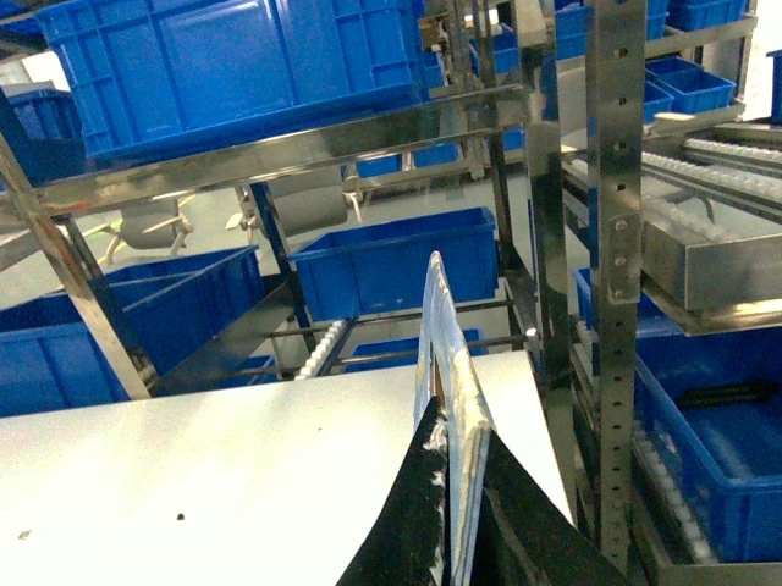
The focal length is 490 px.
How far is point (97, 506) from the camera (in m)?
0.58
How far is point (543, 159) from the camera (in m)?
0.57
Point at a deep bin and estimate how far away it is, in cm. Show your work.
Position in the image: (368, 269)
Edges: (301, 281), (495, 250)
Size in pixels = sqrt((495 - 301)**2 + (281 - 250)**2) = 196 px
Actual size ~ 42.7 cm
Distance from the camera = focal length * actual size / size in pixels = 490 * 42.7 / 196 = 106.8 cm
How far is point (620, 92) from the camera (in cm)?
54.3
